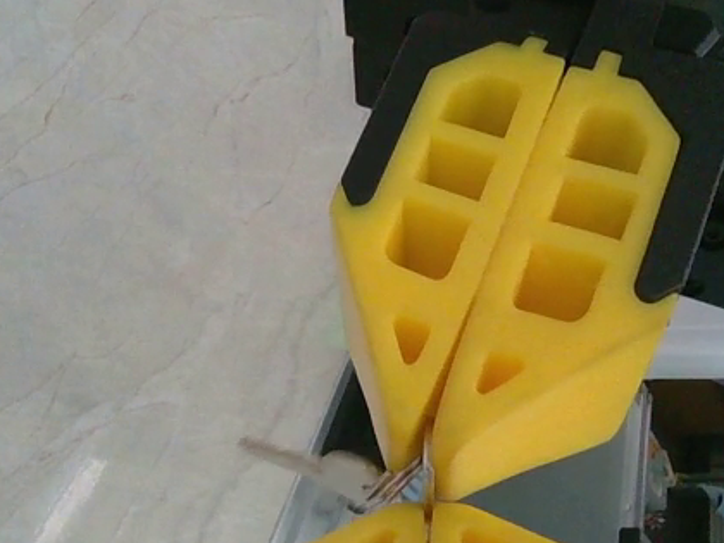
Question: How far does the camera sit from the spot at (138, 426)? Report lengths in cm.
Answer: 36.5 cm

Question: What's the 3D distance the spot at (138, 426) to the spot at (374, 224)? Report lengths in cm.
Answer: 30.6 cm

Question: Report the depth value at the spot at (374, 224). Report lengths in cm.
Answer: 9.7 cm

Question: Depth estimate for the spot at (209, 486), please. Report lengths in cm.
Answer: 38.9 cm

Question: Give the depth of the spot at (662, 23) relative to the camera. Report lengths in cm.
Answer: 10.5 cm

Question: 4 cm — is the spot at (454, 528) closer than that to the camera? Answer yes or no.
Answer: no

